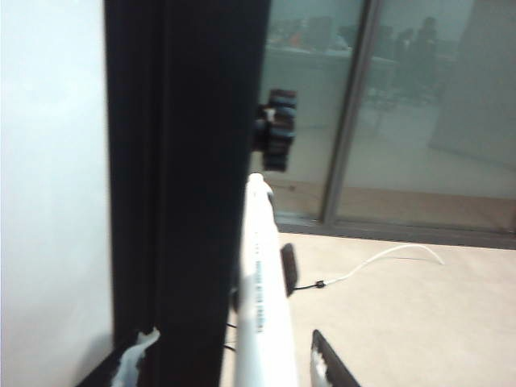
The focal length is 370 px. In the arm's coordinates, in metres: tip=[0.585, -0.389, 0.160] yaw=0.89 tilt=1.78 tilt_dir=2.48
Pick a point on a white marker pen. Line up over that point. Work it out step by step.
White marker pen: pixel (263, 306)
Spot straight below the gripper: (228, 335)
Offset right in the picture ≈ 0.008 m
Offset up in the picture ≈ 0.004 m
Picture right, in the arm's axes = (cos(yaw), sin(yaw)) = (cos(0.89), sin(0.89)) = (0.629, 0.777)
Picture up, in the arm's axes = (-sin(yaw), cos(yaw)) = (-0.777, 0.629)
Move = offset right * picture right + offset up * picture up = 0.008 * (0.629, 0.777) + 0.004 * (-0.777, 0.629) = (0.002, 0.009) m
Goal = tip + move = (0.585, -0.389) + (0.002, 0.009) = (0.587, -0.380) m
Distance to move = sqrt(0.002^2 + 0.009^2) = 0.009 m
Already lined up (within 0.02 m)? 0.009 < 0.02, so yes
